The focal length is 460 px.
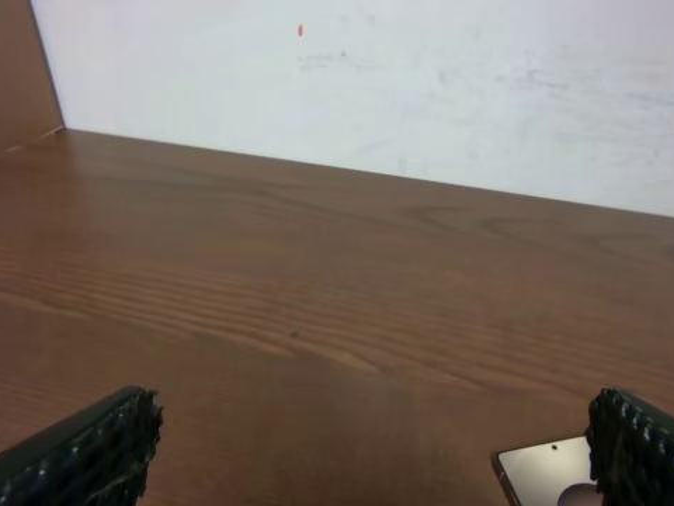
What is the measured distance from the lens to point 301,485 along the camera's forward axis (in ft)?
0.811

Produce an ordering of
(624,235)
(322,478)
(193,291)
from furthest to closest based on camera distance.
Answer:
(624,235)
(193,291)
(322,478)

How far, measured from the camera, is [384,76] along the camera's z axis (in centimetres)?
54.9

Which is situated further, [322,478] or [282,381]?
[282,381]

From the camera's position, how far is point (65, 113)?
0.675m

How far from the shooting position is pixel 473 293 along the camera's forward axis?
399 mm

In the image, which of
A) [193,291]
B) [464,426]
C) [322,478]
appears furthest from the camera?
[193,291]

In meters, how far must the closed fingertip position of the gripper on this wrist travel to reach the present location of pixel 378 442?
0.193

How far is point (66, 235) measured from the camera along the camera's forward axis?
0.450m

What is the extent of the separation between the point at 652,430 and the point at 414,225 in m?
0.429

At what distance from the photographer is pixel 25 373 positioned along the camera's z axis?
1.010 ft

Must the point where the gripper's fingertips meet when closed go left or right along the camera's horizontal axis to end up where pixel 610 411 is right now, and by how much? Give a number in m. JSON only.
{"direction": "right", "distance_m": 0.048}

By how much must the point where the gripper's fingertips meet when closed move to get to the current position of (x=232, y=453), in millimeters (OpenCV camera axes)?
(-66, 79, 168)

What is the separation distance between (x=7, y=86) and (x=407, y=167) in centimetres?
51.1

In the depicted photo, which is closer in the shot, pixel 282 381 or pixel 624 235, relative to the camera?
pixel 282 381

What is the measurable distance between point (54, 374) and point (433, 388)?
246mm

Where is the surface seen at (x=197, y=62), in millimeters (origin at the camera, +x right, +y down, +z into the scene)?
(-176, -242, 595)

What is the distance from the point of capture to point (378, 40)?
0.530m

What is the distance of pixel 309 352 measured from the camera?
1.088 ft

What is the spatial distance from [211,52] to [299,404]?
0.472m

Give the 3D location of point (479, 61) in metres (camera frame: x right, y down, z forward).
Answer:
(0.166, -0.223, 0.515)

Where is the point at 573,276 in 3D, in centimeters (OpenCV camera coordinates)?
(23.2, 2.3, 42.8)

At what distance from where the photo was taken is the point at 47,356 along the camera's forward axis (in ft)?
1.053

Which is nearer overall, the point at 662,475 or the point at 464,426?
the point at 662,475

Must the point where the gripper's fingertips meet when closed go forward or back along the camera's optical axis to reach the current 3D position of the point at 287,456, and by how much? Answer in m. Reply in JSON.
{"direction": "forward", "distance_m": 0.168}

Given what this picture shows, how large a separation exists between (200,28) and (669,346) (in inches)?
23.83

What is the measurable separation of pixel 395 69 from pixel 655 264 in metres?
0.365
